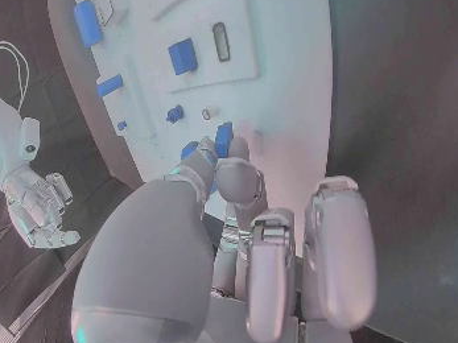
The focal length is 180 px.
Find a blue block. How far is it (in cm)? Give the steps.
Pixel: (181, 53)
Endpoints: (179, 42), (187, 70)
Apparent size = sqrt((187 - 179)**2 + (70 - 42)**2) = 29 px
True size ~ 2.0 cm
Depth = focal length * true size / apparent size = 180 * 2.0 / 29 = 12.4 cm
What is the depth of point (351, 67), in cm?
7.6
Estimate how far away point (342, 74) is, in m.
0.083
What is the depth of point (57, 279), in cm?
92.0
